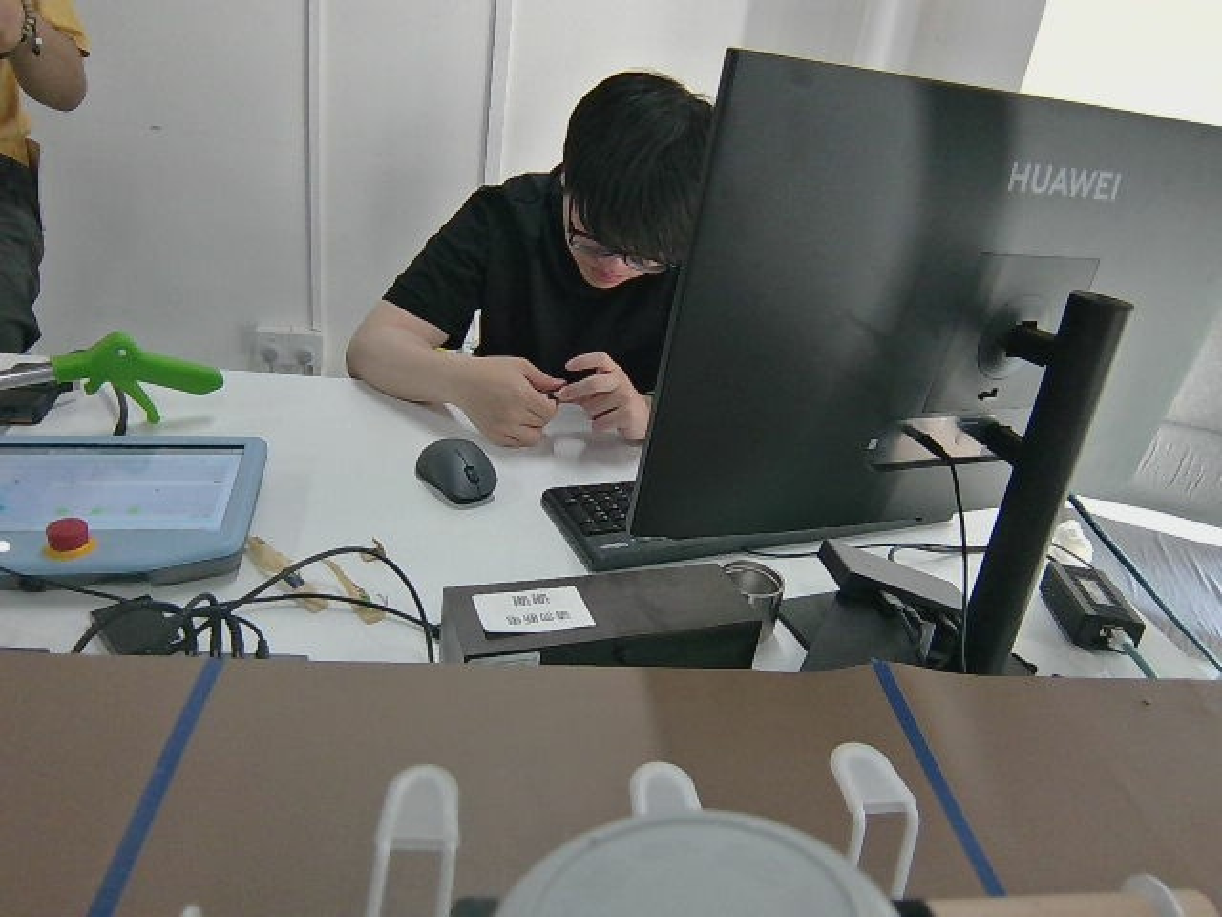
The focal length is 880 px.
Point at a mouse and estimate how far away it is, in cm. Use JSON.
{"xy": [451, 467], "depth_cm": 90.7}
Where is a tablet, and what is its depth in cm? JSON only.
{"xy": [138, 507], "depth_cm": 76.2}
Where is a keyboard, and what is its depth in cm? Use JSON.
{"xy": [587, 514], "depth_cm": 87.4}
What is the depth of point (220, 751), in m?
0.439
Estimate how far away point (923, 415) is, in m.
0.647
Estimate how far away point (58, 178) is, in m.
2.109
